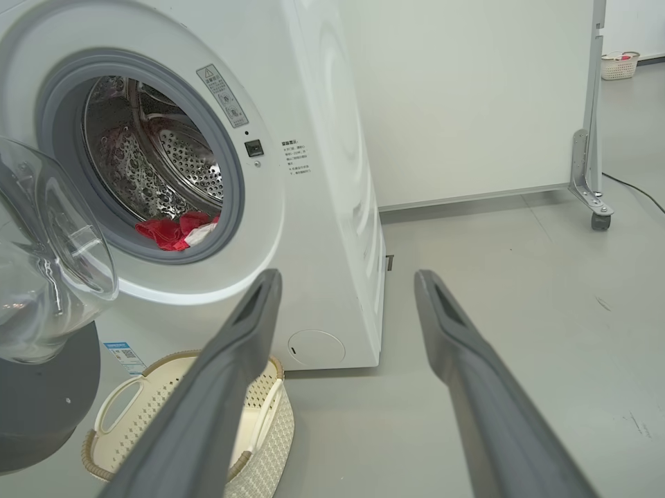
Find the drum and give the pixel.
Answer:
[150, 166]

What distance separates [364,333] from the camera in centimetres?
55.3

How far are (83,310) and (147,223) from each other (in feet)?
0.859

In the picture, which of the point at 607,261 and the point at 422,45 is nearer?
the point at 607,261

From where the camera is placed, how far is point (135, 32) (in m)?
0.393

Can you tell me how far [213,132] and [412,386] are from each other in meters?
0.498

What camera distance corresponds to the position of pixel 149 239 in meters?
0.579

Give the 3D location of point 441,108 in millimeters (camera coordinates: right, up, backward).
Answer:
(290, 375, -937)

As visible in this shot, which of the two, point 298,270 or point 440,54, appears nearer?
point 298,270

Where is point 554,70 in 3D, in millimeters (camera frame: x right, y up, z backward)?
(520, 418, -814)

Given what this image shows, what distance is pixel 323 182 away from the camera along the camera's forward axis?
1.410ft

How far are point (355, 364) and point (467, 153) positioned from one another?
699mm

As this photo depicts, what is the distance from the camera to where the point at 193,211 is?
1.978 feet

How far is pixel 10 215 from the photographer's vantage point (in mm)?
321

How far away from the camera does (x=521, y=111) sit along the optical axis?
889 mm

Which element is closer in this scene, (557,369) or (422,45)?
(557,369)

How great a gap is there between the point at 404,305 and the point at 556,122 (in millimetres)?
611

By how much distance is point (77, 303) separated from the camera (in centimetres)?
34.1
